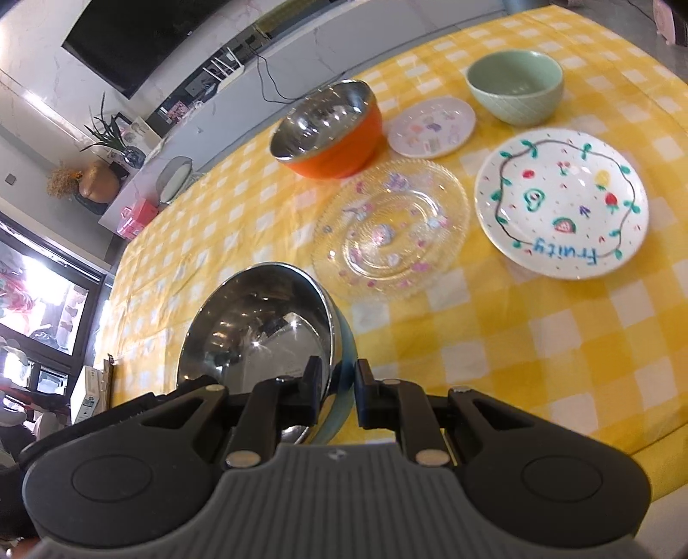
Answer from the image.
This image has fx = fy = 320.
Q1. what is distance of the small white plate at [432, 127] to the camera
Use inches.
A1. 11.6 inches

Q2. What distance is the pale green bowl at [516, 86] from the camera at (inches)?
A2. 9.4 inches

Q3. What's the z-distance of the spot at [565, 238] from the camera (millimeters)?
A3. 181 millimeters

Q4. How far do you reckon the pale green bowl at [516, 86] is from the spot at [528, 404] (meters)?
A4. 0.290 meters

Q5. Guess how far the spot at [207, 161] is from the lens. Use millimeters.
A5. 1734 millimeters

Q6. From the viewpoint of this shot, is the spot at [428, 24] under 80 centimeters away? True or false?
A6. false

